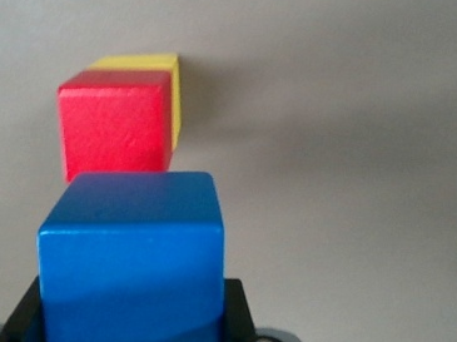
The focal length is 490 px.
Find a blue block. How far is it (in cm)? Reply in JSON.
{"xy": [133, 276], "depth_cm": 13.2}
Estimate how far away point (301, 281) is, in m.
0.349
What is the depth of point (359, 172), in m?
0.322
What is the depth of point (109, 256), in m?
0.131
